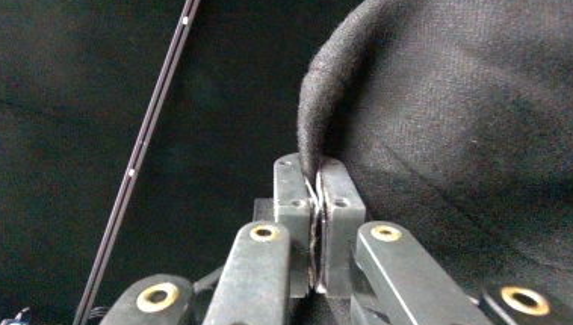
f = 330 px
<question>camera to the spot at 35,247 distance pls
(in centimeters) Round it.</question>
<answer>106 centimeters</answer>
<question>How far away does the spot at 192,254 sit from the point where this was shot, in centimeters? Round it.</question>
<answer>126 centimeters</answer>
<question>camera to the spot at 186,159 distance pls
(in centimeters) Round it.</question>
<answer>118 centimeters</answer>
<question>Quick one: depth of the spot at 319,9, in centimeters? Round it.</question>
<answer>125 centimeters</answer>
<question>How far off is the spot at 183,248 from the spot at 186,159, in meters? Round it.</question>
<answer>0.35 meters</answer>
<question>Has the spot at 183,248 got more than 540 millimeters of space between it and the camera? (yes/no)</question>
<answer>yes</answer>
